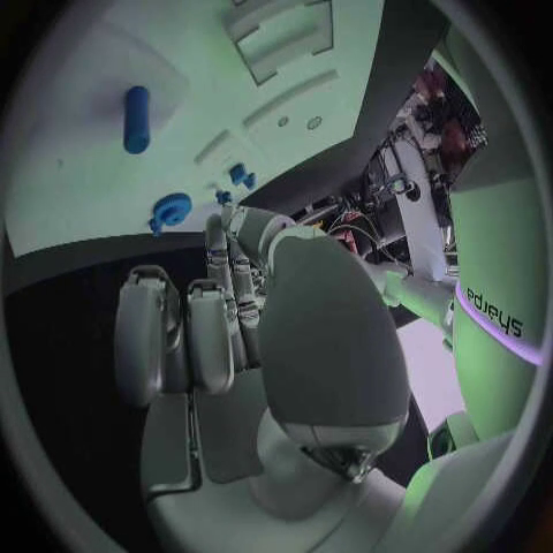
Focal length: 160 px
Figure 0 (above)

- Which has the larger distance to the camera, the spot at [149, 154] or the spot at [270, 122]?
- The spot at [270, 122].
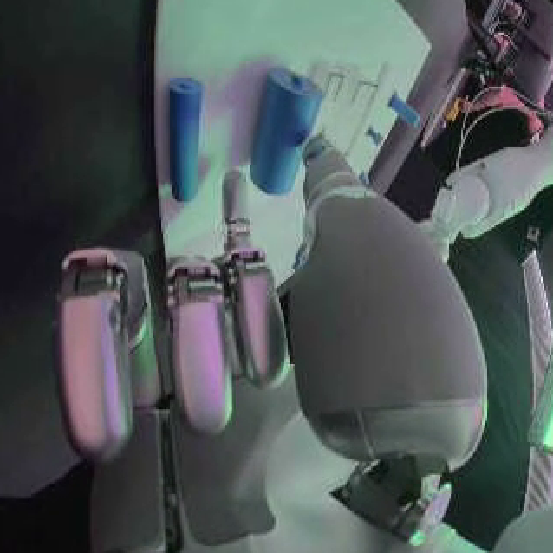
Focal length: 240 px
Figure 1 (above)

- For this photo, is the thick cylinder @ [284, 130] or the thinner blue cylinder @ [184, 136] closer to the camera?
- The thinner blue cylinder, I think.
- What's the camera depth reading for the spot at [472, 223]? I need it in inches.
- 13.2 inches from the camera.
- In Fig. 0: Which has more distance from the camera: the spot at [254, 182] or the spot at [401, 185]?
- The spot at [401, 185], by depth.
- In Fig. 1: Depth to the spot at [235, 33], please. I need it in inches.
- Approximately 3.3 inches.
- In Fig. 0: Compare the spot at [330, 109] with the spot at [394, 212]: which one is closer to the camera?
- That would be the spot at [330, 109].
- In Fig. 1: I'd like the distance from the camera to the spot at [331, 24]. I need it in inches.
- It's 4.4 inches away.
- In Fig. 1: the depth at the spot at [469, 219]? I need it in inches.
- Depth: 13.2 inches.
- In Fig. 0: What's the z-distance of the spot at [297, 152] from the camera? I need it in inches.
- Maybe 9.1 inches.
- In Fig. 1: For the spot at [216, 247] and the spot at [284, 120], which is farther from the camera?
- That's the spot at [216, 247].
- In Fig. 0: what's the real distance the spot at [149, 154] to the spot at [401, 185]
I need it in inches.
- Just about 68.2 inches.
